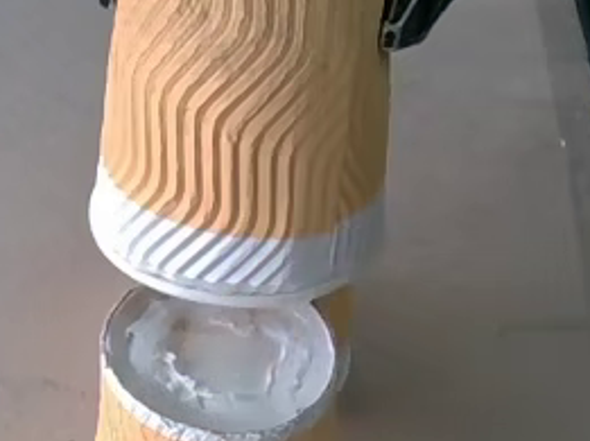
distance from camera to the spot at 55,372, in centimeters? I'd say 25.1 centimeters.
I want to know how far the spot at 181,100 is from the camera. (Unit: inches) That's 6.1 inches.
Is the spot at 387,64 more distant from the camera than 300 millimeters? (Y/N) N
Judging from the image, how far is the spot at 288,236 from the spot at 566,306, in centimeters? Somewhere around 15.8 centimeters.
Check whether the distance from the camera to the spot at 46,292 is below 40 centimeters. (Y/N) Y
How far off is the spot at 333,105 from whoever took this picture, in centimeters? About 16.0 centimeters.
